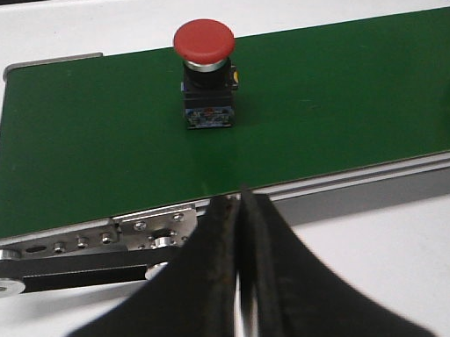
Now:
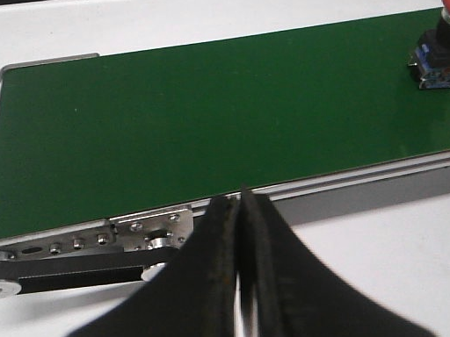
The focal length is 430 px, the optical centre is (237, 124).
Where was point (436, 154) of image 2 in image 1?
[440, 154]
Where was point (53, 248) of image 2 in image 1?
[57, 247]
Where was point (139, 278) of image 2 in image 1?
[142, 277]
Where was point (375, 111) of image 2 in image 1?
[379, 111]
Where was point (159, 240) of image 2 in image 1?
[163, 240]
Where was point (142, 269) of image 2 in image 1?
[146, 269]
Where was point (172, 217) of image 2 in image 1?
[176, 216]
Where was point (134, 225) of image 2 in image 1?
[137, 224]
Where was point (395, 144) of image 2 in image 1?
[399, 144]
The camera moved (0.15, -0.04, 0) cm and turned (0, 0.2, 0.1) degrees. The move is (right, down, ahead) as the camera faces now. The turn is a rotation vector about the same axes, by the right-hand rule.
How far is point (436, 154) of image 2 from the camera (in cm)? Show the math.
In image 1: (440, 154)
Lens distortion: small
With the camera's turn undone = (440, 154) rotated by (0, -0.2, -0.1) degrees = (438, 154)
Parallax in x = 438 - 436 = 2 px, too small to triangulate
Estimated depth ≈ 30.6 cm
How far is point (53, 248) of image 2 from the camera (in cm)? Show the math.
In image 1: (57, 247)
Lens distortion: small
With the camera's turn undone = (57, 247) rotated by (0, -0.2, -0.1) degrees = (55, 247)
Parallax in x = 55 - 53 = 2 px, too small to triangulate
Estimated depth ≈ 26.8 cm
